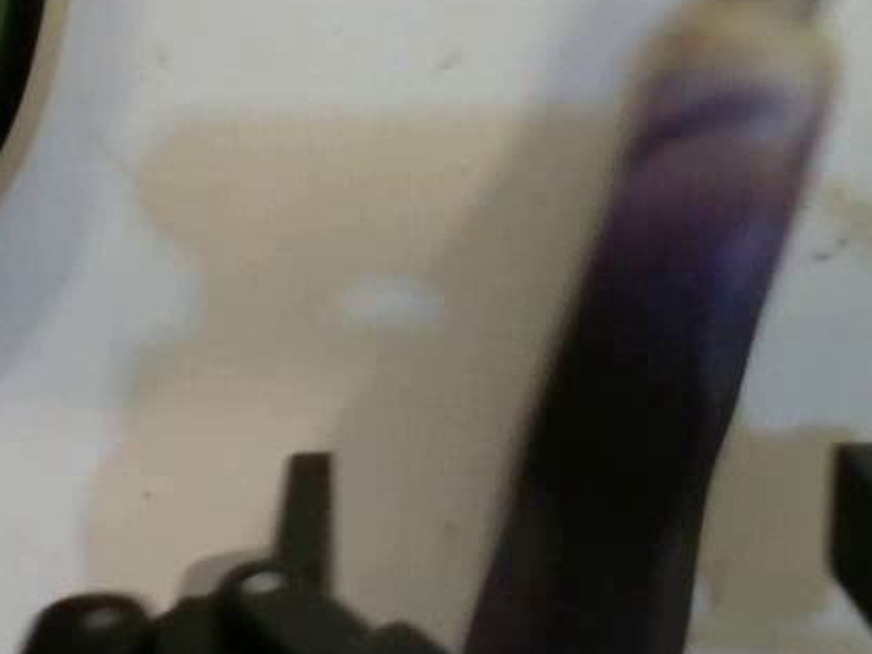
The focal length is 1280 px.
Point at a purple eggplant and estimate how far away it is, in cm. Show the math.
Pixel: (585, 595)
Opposite edges: (586, 272), (758, 318)
Size in the image = sqrt((758 - 586)^2 + (318 - 272)^2) = 178 px
Real size: about 3.1 cm
Depth = focal length * real size / size in the image = 1280 * 3.1 / 178 = 22.3 cm
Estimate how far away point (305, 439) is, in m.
0.25
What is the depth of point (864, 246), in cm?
23.4
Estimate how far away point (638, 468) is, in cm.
23.0
